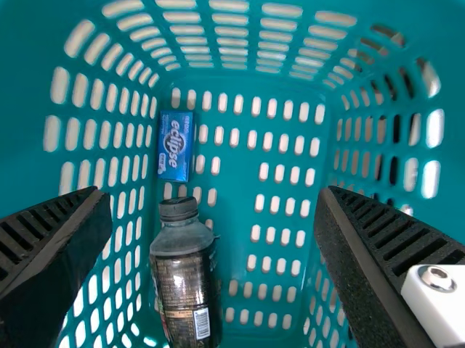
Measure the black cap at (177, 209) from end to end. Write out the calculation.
Real size ~ 3.9 cm
Endpoints: (159, 211), (197, 207)
Size in the image = sqrt((197 - 159)**2 + (211 - 207)**2) = 38 px
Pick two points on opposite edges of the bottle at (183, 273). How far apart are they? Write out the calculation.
Real size ~ 6.2 cm
Endpoints: (153, 277), (215, 270)
Size in the image = sqrt((215 - 153)**2 + (277 - 270)**2) = 62 px
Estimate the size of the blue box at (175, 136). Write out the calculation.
Real size ~ 7.5 cm
Endpoints: (174, 180), (176, 111)
Size in the image = sqrt((176 - 174)**2 + (180 - 111)**2) = 69 px
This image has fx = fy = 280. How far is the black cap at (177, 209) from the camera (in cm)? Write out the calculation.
Depth = focal length * real size / size in the image = 280 * 3.9 / 38 = 28.7 cm
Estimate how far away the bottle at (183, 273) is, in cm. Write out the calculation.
Depth = focal length * real size / size in the image = 280 * 6.2 / 62 = 28.0 cm
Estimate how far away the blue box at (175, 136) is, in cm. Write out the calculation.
Depth = focal length * real size / size in the image = 280 * 7.5 / 69 = 30.4 cm
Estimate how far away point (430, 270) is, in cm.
6.3
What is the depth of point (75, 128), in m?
0.193
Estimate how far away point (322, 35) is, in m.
0.200
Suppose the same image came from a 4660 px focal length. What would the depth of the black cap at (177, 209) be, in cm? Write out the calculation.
Depth = focal length * real size / size in the image = 4660 * 3.9 / 38 = 478.3 cm
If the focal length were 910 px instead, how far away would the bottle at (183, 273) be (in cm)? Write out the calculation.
Depth = focal length * real size / size in the image = 910 * 6.2 / 62 = 91.0 cm
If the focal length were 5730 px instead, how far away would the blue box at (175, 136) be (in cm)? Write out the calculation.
Depth = focal length * real size / size in the image = 5730 * 7.5 / 69 = 622.8 cm
